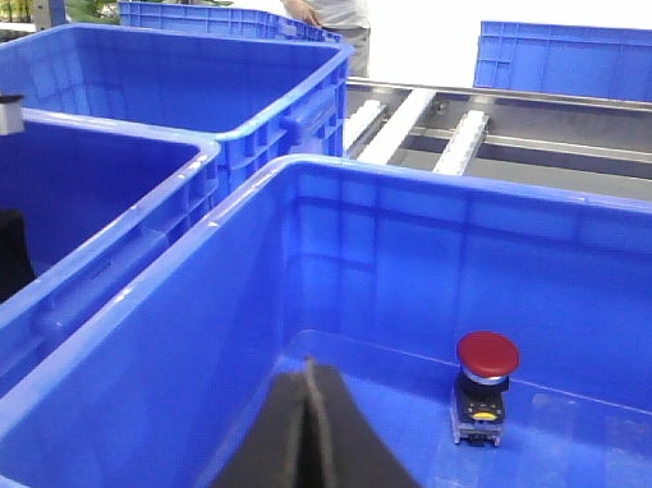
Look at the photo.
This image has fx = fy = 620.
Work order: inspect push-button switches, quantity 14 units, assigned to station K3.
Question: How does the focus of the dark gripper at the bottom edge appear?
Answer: Blurred and out of focus

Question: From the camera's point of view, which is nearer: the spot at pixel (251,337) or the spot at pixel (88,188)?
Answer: spot at pixel (251,337)

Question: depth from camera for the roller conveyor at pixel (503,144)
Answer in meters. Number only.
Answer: 0.912

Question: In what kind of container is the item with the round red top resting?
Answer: A blue plastic bin

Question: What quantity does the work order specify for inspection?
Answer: 14 units

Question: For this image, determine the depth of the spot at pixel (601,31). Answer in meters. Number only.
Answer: 0.940

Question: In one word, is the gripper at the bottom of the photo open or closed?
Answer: Closed

